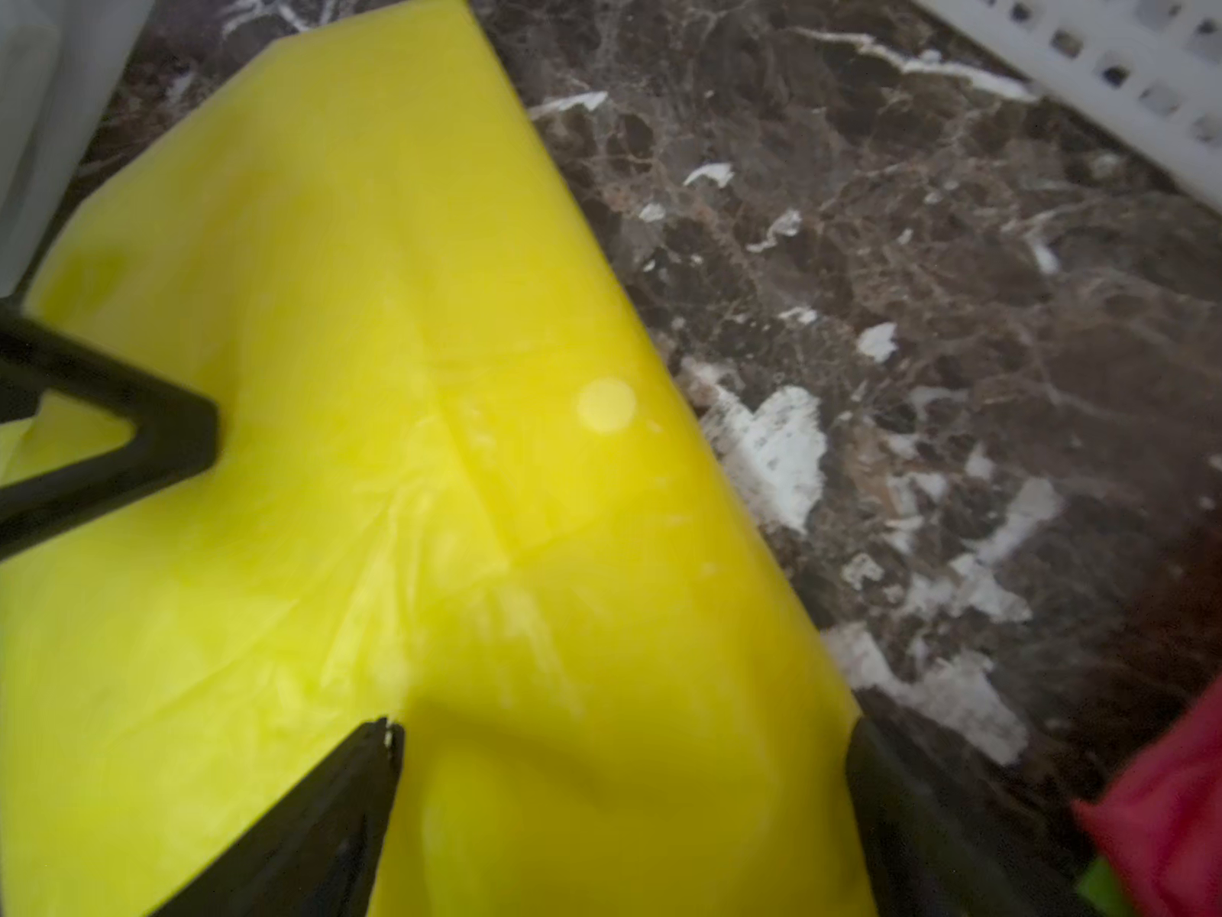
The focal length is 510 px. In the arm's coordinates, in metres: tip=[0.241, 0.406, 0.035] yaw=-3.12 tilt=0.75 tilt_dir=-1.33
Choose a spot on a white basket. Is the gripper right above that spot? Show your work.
White basket: pixel (1217, 84)
Going straight down, the gripper lands at: (614, 752)
Offset right in the picture ~ 0.112 m
Offset up in the picture ~ 0.111 m
Picture right, in the arm's axes = (cos(yaw), sin(yaw)) = (cos(-3.12), sin(-3.12)) = (-1.000, -0.022)
Picture up, in the arm's axes = (-sin(yaw), cos(yaw)) = (0.022, -1.000)
Move = offset right * picture right + offset up * picture up = 0.112 * (-1.000, -0.022) + 0.111 * (0.022, -1.000) = (-0.110, -0.113) m
Goal = tip + move = (0.241, 0.406) + (-0.110, -0.113) = (0.131, 0.293) m
Length of the move = sqrt((-0.110)**2 + (-0.113)**2) = 0.158 m
Lined up (within 0.02 m)? 0.158 >= 0.02, so no
